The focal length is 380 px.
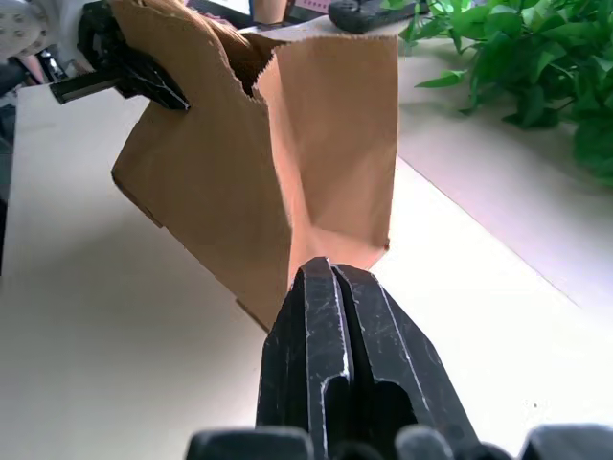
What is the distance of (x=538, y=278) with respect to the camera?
0.277 m

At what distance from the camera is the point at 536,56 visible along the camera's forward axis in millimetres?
403

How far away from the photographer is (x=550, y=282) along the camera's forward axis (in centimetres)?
27.6

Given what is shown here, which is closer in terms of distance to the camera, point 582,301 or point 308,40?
point 308,40

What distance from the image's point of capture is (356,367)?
0.061 meters

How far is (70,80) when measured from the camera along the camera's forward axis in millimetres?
206

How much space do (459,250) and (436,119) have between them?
7.90 inches

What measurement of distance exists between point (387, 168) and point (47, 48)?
10.92 inches

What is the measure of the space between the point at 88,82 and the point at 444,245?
271mm

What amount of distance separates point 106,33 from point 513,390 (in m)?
0.321

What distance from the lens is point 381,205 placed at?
0.227 metres

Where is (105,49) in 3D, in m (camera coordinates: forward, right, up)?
(0.216, -0.115, 0.107)

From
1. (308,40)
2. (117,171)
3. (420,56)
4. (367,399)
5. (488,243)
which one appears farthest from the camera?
(420,56)

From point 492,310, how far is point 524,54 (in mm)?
320

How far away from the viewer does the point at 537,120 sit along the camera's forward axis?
16.39 inches

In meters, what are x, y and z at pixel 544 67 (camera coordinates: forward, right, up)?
(0.397, 0.262, 0.178)

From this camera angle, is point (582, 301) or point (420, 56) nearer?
point (582, 301)

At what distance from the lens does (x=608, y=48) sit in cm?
36.8

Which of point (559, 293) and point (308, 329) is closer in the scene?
point (308, 329)

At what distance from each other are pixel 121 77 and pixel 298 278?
19.2 centimetres

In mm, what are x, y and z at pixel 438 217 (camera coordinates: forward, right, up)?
(328, 120, 13)

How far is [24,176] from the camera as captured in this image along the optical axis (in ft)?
1.334

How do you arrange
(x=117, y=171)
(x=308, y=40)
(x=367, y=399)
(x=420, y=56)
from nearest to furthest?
1. (x=367, y=399)
2. (x=308, y=40)
3. (x=117, y=171)
4. (x=420, y=56)
